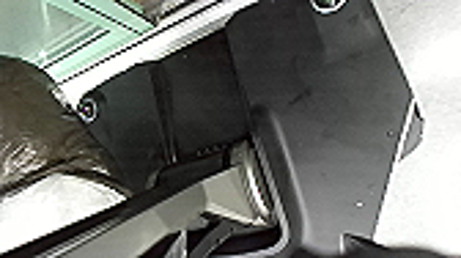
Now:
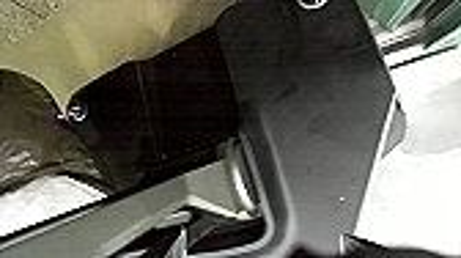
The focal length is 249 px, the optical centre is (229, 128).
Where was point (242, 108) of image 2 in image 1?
[254, 112]
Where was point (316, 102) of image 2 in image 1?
[332, 107]
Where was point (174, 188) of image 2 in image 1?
[191, 195]
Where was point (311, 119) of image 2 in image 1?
[326, 124]
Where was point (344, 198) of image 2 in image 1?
[362, 204]
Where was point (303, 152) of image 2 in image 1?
[317, 157]
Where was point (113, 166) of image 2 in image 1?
[123, 168]
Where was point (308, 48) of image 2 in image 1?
[323, 51]
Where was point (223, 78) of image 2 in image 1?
[236, 81]
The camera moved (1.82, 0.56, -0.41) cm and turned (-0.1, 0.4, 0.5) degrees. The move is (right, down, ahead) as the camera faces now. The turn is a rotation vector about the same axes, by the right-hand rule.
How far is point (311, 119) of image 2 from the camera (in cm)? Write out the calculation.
Match in image 1: (326, 124)
Lens distortion: small
With the camera's turn undone = (326, 124) rotated by (0.1, -0.4, -0.5) degrees = (324, 123)
Disparity in x = 324 − 311 = 13 px
Pixels from centre = 324 − 229 = 95 px
Depth = (focal length × move right − pixels from centre × move ahead) ÷ disparity = (249 × 1.82 − 95 × (-0.41)) ÷ 13 = (453.18 − (-38.95)) ÷ 13 = 492.13 ÷ 13 = 37.9 cm
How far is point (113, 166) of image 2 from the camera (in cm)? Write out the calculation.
Match in image 1: (123, 168)
Lens distortion: small
With the camera's turn undone = (123, 168) rotated by (0.1, -0.4, -0.5) degrees = (121, 169)
Disparity in x = 121 − 113 = 8 px, too small to triangulate
Estimated depth ≈ 51.9 cm
